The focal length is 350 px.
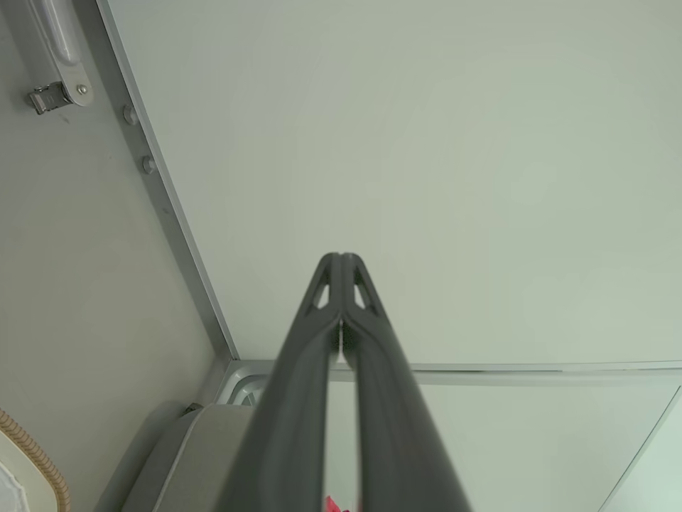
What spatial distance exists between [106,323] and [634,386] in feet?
3.78

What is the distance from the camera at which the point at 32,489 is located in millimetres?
348

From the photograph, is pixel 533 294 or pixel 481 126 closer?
pixel 481 126

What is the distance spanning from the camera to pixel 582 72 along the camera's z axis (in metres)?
0.49

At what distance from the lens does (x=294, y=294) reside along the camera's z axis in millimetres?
797

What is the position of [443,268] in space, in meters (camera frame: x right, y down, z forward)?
(0.212, 0.025, 0.720)

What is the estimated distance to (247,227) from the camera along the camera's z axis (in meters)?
0.71

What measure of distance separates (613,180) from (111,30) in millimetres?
864

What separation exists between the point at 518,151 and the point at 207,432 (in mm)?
747

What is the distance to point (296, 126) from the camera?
23.07 inches

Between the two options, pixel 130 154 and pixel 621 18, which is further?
pixel 130 154

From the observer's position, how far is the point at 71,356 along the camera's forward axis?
532mm

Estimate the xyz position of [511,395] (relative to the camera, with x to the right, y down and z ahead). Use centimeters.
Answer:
(44.6, 36.5, 92.0)

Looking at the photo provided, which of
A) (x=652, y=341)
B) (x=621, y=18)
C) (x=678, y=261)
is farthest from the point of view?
(x=652, y=341)

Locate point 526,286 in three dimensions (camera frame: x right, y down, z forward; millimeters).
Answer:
(384, 62, 723)

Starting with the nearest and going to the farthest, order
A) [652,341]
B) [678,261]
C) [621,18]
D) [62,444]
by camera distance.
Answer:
[621,18] < [62,444] < [678,261] < [652,341]

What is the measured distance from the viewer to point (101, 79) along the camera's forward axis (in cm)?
58.8

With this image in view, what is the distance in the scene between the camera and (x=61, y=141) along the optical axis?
1.687 feet

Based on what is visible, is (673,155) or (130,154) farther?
(130,154)

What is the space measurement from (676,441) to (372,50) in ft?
4.11

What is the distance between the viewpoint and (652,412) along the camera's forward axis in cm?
88.5

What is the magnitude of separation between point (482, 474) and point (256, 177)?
3.821 ft

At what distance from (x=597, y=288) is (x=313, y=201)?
23.30 inches
